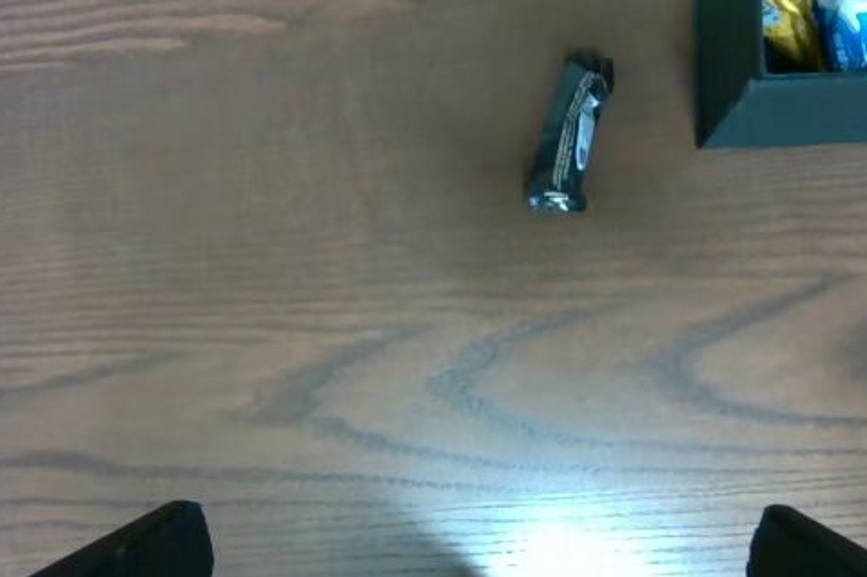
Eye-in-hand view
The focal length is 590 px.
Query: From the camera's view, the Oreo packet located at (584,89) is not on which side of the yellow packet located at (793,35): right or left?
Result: right
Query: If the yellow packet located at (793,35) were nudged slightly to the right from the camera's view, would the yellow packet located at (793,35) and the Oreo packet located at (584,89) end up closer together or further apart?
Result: further apart
